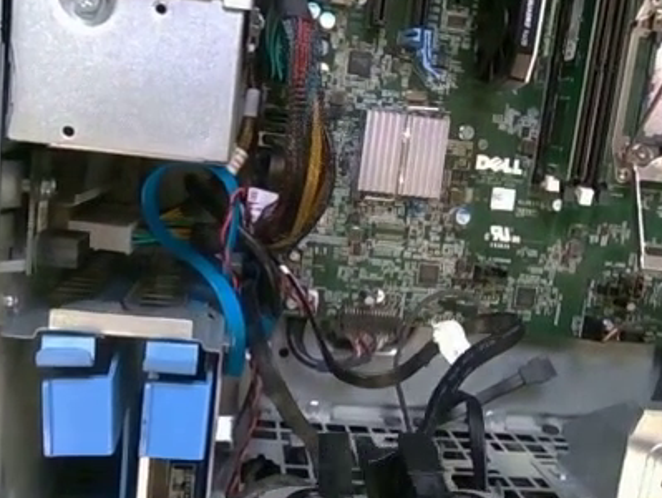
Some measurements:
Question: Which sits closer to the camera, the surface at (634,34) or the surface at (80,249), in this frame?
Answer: the surface at (80,249)

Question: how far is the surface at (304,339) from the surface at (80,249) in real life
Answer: 164 mm

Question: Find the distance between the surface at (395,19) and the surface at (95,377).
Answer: 227 mm

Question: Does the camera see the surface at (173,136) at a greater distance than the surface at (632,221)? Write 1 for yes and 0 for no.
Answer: 0

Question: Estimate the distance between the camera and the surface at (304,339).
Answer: 357 mm

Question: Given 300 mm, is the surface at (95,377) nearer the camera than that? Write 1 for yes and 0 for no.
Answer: 1

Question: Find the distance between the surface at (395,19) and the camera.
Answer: 330 mm

